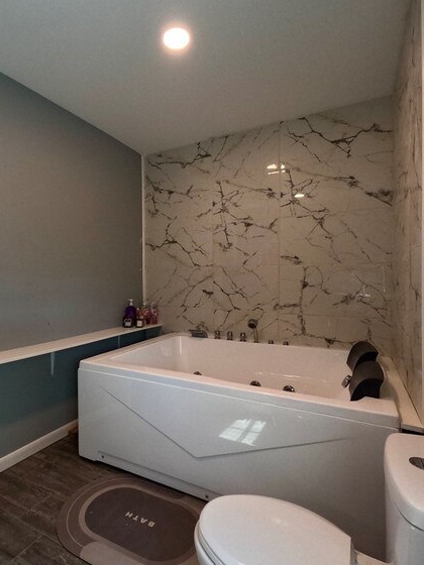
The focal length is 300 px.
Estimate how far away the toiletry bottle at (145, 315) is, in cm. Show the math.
Endpoints: (144, 300), (145, 326)
Actual span ≈ 24.4 cm
Apparent span = √((145 - 144)² + (326 - 300)²) = 26 px
Distance from the camera = focal length × actual span / apparent span = 300 × 24.4 / 26 = 281.5 cm
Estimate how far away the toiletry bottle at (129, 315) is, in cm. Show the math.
Endpoints: (130, 298), (129, 328)
Actual span ≈ 27.0 cm
Apparent span = √((130 - 129)² + (328 - 298)²) = 30 px
Distance from the camera = focal length × actual span / apparent span = 300 × 27.0 / 30 = 270.0 cm
